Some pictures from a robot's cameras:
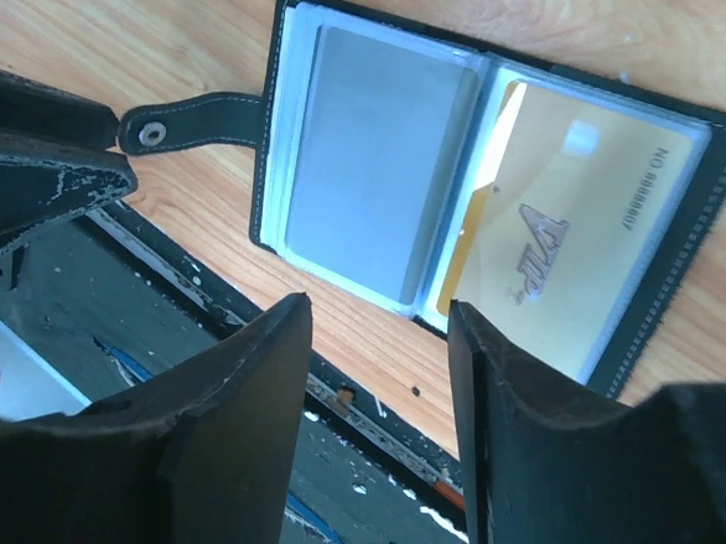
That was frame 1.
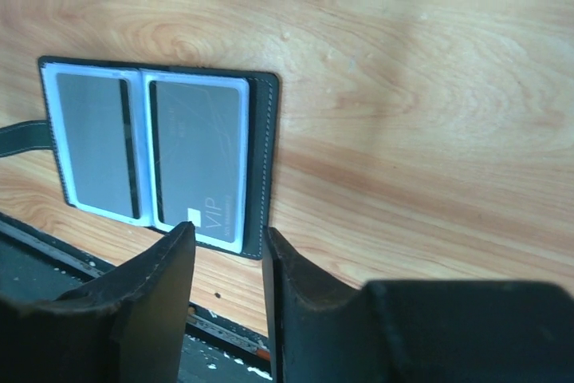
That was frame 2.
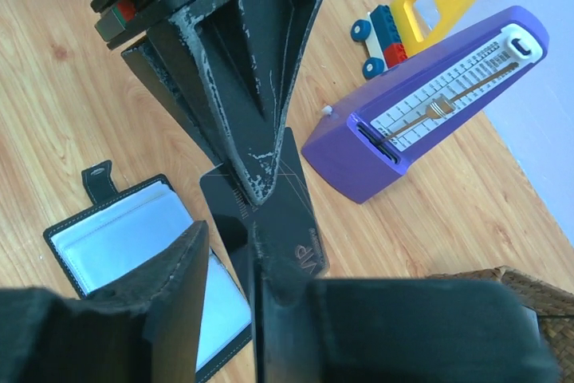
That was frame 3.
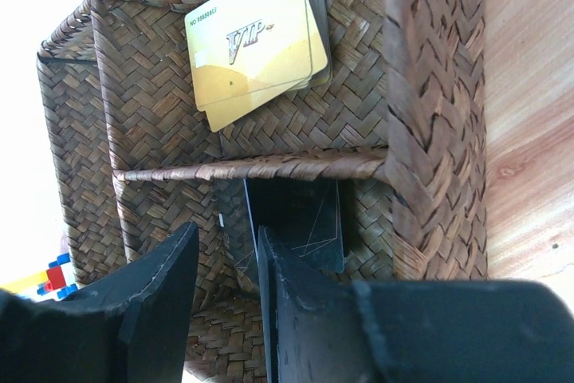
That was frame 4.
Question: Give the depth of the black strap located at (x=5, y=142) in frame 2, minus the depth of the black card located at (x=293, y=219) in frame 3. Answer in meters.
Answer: 0.06

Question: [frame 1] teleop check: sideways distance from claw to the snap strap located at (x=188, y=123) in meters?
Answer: 0.07 to the left

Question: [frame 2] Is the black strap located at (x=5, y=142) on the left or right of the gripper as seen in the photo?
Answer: left

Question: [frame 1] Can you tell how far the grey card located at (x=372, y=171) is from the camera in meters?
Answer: 0.18

